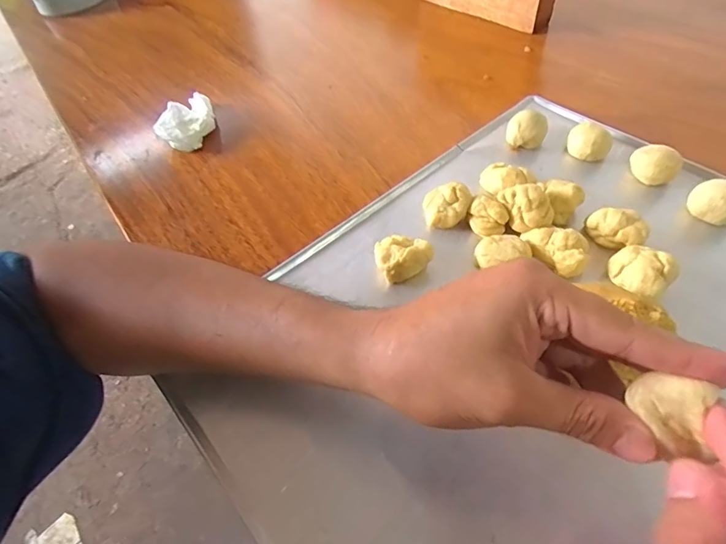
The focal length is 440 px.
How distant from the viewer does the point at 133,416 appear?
1.125 metres

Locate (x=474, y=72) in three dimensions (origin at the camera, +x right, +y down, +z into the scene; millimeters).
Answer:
(133, -236, 524)

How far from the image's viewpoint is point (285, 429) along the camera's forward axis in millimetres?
277

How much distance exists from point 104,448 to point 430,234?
109.1cm

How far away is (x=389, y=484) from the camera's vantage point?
255 millimetres

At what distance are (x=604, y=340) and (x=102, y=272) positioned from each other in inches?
10.71

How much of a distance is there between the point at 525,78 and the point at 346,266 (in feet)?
1.125

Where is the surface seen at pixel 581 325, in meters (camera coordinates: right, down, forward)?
(0.090, 0.022, 0.182)

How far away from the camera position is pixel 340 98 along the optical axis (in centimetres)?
51.1

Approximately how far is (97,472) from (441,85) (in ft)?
3.708

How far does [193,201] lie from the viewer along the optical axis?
415mm

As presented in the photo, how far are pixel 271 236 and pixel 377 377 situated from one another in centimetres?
21.6

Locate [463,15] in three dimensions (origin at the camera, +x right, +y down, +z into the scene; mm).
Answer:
(140, -359, 618)

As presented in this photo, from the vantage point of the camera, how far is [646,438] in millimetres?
182

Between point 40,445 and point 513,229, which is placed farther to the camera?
point 513,229

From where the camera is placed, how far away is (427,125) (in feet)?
1.540

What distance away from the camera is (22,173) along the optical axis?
197.5 cm

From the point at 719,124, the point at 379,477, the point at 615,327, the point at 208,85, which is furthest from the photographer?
the point at 208,85

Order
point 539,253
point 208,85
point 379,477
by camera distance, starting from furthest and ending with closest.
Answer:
1. point 208,85
2. point 539,253
3. point 379,477

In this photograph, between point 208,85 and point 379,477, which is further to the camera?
point 208,85

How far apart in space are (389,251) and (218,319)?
14.0 centimetres

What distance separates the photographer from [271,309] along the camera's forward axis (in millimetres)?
234

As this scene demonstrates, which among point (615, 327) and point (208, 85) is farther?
point (208, 85)
